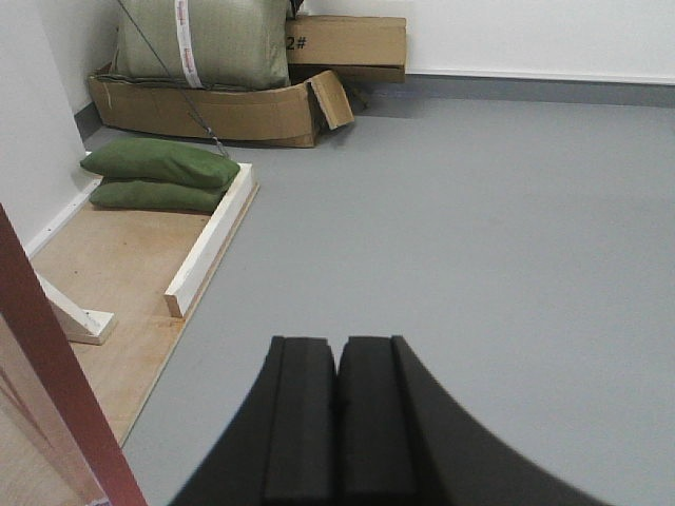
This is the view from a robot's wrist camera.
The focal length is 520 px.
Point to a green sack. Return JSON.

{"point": [201, 43]}

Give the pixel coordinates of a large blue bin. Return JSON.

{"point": null}

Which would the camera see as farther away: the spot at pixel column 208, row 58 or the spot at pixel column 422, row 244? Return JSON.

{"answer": "spot at pixel column 208, row 58"}

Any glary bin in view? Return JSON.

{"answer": false}

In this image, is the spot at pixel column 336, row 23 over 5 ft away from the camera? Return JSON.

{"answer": true}

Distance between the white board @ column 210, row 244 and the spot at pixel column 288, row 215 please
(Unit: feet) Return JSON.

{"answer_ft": 1.0}

